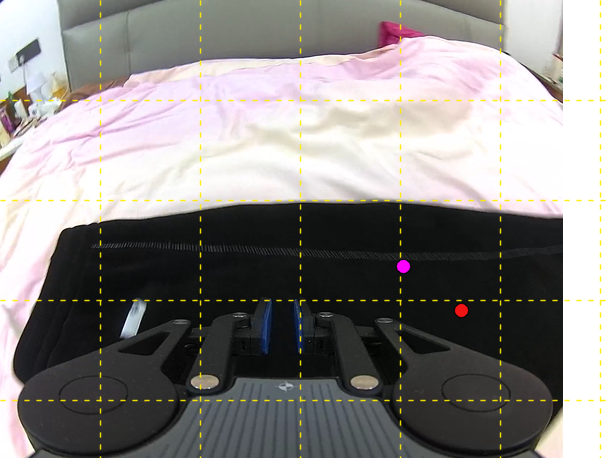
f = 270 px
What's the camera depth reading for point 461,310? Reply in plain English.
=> I'd estimate 198 mm.
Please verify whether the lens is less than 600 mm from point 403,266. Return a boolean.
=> true
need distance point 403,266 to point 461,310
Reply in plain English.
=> Close to 73 mm.
